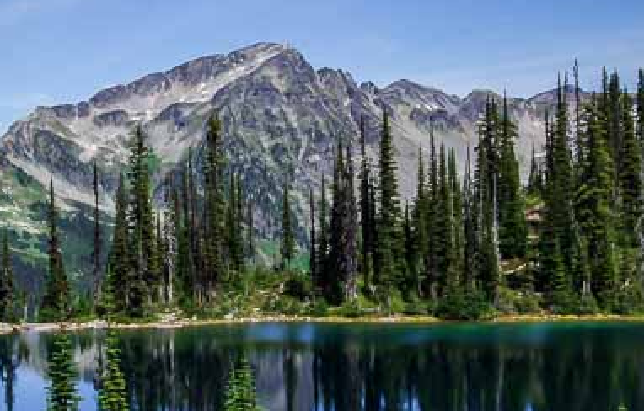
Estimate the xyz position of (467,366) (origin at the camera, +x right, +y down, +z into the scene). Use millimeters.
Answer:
(11298, 12831, 73275)

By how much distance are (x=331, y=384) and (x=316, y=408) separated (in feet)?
26.0

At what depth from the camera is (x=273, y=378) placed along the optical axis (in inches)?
2849

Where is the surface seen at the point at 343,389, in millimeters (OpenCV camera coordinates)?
(1425, 13040, 63875)

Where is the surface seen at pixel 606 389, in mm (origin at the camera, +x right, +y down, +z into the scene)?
(17541, 11731, 59432)

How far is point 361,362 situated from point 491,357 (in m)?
10.8

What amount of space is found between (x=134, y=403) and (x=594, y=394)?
2881 centimetres

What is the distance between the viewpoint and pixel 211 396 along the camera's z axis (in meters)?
60.6

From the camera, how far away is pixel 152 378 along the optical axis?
6938cm

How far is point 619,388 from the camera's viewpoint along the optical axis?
59.8m

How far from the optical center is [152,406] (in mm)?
56603

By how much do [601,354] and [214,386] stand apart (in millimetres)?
33007

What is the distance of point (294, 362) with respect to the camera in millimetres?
79070

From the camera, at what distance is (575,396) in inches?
2288

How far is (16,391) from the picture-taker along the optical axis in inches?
2596

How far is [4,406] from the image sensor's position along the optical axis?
59288 millimetres
